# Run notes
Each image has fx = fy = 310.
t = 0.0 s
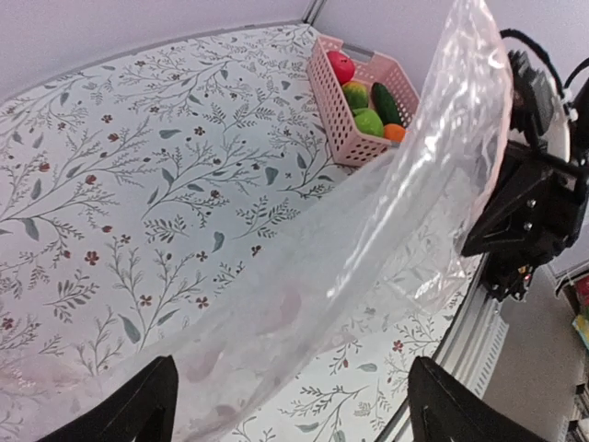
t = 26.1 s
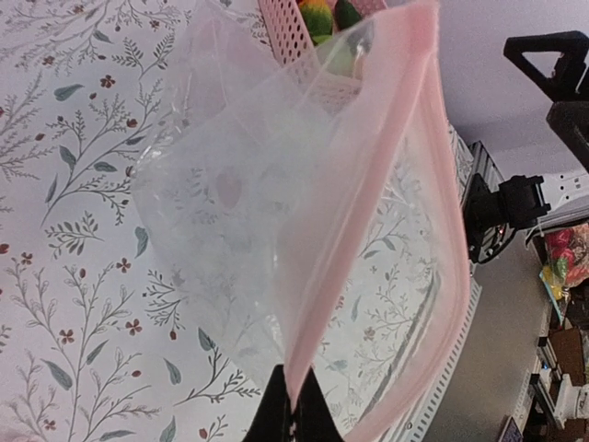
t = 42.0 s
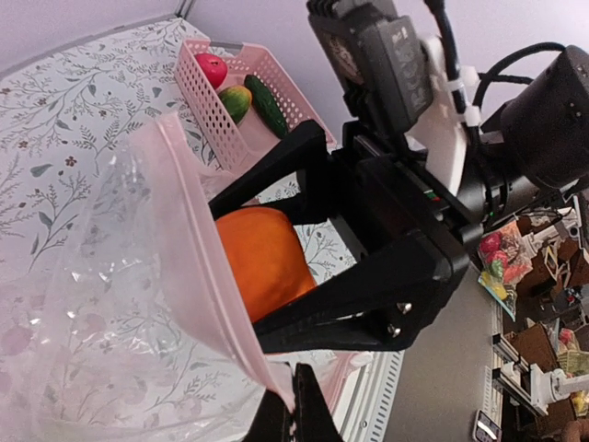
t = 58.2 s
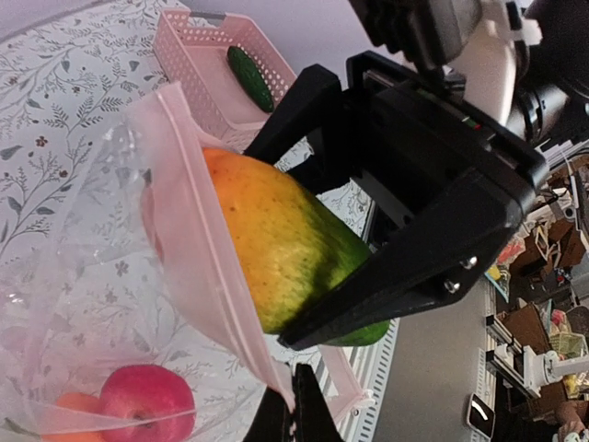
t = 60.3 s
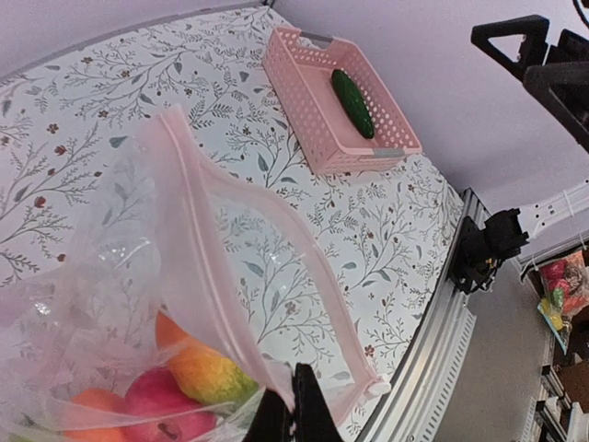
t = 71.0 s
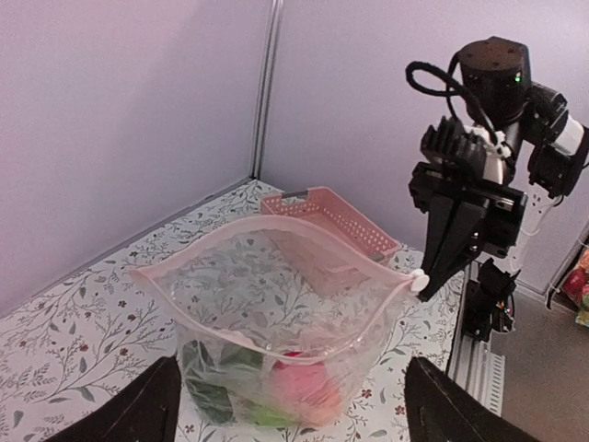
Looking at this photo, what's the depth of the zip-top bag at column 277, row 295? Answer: It's roughly 588 mm from the lens.
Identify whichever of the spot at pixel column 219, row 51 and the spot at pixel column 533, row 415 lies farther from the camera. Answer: The spot at pixel column 219, row 51 is more distant.
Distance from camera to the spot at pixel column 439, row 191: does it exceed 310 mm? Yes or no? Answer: no
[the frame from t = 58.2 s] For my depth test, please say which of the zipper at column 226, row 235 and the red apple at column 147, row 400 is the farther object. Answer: That's the red apple.
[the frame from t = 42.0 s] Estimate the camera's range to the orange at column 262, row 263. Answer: 125 mm, roughly.
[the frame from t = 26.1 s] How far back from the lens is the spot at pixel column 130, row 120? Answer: 279 mm.
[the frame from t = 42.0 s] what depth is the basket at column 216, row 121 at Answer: About 469 mm.
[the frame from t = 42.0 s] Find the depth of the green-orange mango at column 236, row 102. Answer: The green-orange mango at column 236, row 102 sits about 520 mm away.
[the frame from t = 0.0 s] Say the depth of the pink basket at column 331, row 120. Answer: Close to 506 mm.
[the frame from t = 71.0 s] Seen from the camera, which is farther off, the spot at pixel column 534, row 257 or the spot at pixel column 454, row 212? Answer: The spot at pixel column 534, row 257 is further away.
